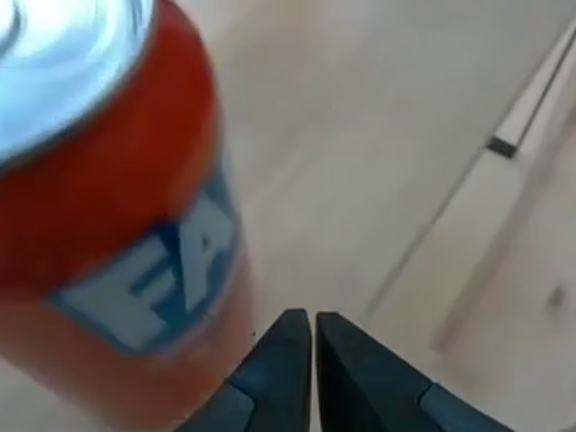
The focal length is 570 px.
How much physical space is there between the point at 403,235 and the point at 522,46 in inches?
4.09

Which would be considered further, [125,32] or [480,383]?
[480,383]

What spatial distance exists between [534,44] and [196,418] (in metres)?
0.227

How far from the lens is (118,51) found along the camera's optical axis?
0.071 meters

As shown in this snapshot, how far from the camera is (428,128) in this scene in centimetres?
21.8

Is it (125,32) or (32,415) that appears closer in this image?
(125,32)

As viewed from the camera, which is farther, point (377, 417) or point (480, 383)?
point (480, 383)

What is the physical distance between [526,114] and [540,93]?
0.023m

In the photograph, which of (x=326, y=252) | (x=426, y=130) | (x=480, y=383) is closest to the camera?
(x=326, y=252)

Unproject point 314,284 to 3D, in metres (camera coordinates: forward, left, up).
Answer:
(0.186, -0.008, -0.022)

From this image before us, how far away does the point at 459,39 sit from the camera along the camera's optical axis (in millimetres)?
241

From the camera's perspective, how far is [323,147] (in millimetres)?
214

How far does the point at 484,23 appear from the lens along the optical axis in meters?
0.246

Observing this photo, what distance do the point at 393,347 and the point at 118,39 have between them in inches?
11.00

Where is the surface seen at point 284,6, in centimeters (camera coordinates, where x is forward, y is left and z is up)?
(25.4, 0.2, 9.3)

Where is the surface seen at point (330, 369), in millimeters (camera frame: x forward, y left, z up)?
(86, -6, -23)

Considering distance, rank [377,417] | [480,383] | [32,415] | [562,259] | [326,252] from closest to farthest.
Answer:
[377,417], [32,415], [326,252], [480,383], [562,259]

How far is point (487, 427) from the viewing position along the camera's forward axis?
63 mm

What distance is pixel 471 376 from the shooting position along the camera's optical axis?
1.024ft

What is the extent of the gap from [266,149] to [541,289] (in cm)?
21.1

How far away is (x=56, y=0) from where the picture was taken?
77 millimetres

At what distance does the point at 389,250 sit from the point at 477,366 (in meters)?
0.159

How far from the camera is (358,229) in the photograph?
0.196 m
